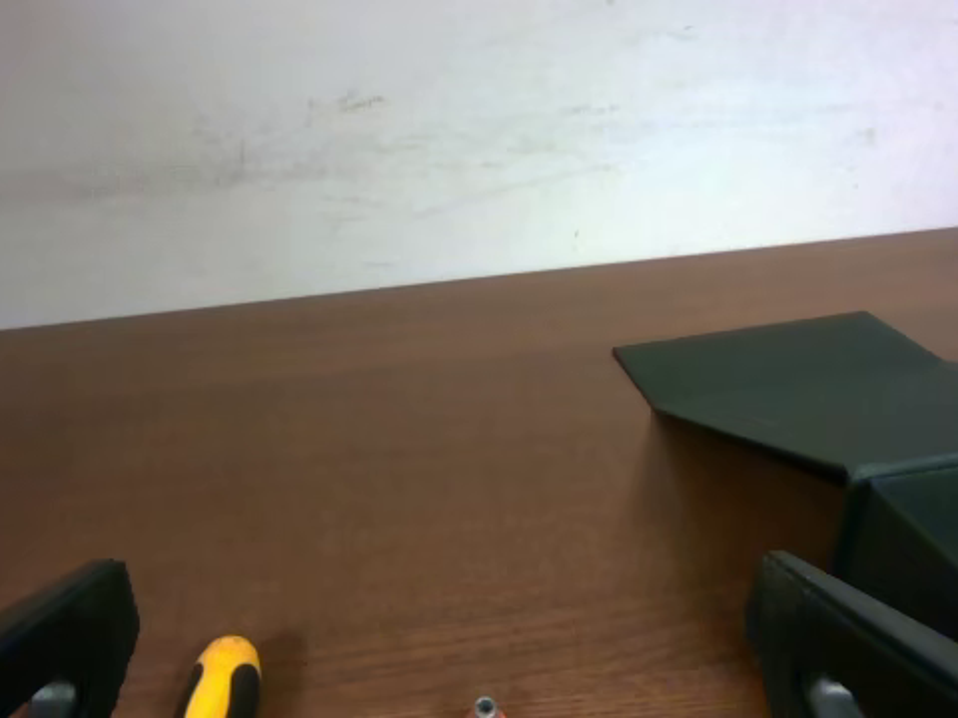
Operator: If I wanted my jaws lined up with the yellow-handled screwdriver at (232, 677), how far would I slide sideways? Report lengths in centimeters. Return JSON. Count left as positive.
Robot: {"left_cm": 8.0}
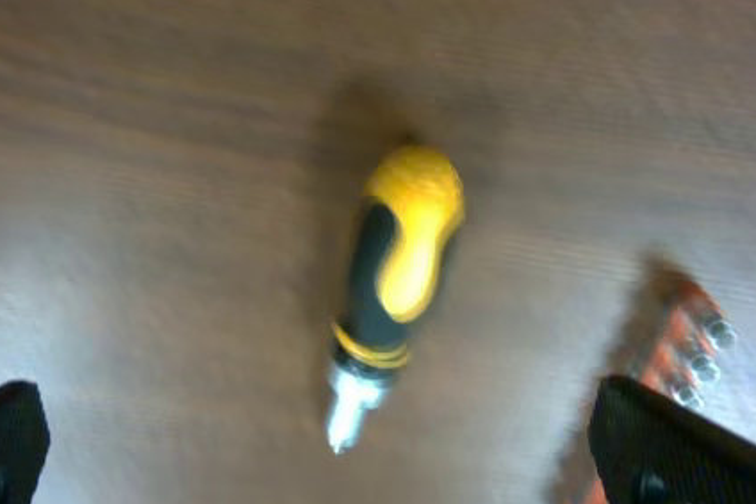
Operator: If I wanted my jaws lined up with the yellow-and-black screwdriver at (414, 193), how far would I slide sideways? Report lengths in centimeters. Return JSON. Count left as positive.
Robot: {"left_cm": -2.6}
